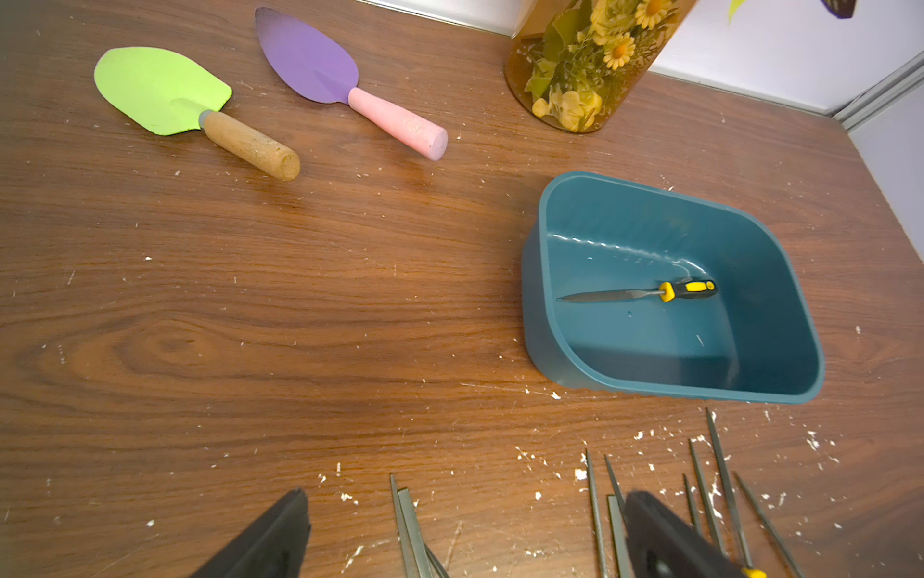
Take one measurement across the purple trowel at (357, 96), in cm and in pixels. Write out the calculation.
Real size: about 21.5 cm
Edges: (256, 24), (441, 156)
Size in pixels = sqrt((441 - 256)^2 + (156 - 24)^2) = 227 px
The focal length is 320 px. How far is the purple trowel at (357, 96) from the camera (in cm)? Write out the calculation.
Depth = focal length * real size / size in pixels = 320 * 21.5 / 227 = 30.3 cm
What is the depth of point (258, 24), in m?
0.304
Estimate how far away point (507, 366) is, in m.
0.266
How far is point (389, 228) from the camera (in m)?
0.281
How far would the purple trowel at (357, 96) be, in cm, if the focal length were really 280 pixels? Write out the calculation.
Depth = focal length * real size / size in pixels = 280 * 21.5 / 227 = 26.5 cm
